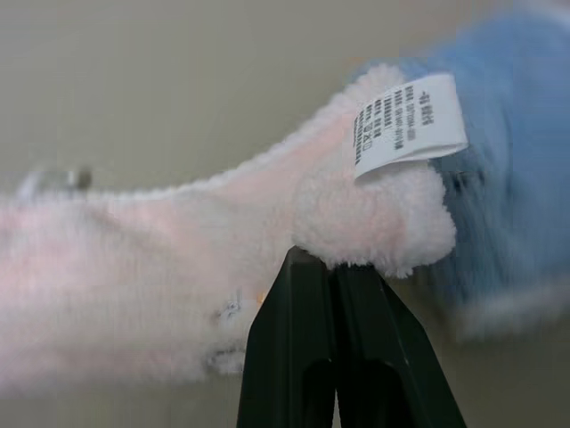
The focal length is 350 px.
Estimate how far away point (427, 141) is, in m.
0.076
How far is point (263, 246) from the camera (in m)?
0.106
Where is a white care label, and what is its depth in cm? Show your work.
Pixel: (410, 120)
Opposite edges: (354, 136), (461, 109)
Size in the image = √((461 - 354)² + (136 - 109)²) = 110 px
Real size ≈ 2.6 cm
Distance = focal length × real size / size in the image = 350 × 2.6 / 110 = 8.3 cm
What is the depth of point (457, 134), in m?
0.075
